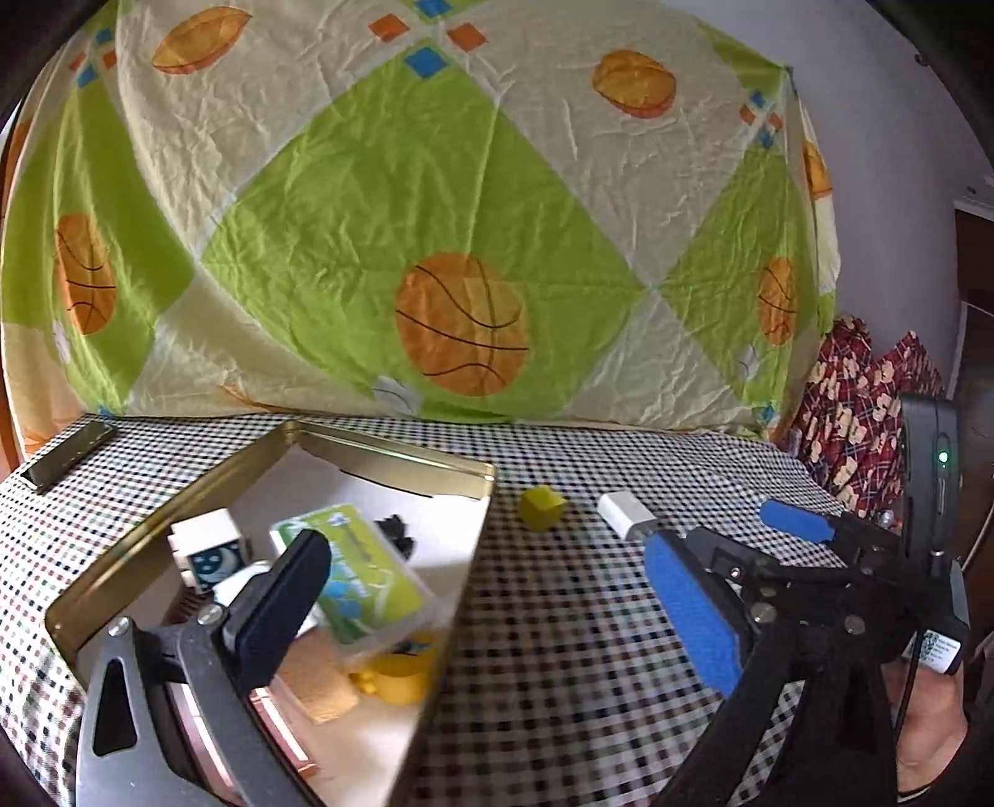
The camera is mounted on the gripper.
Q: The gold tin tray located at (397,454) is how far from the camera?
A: Around 30.9 cm.
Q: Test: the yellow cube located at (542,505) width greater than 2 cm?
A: Yes.
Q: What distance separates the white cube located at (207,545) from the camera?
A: Estimated at 15.6 cm.
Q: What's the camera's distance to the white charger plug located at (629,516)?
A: That's 30.6 cm.
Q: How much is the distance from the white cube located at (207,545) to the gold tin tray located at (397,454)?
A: ~17.6 cm
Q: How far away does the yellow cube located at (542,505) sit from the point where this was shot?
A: 30.3 cm from the camera.
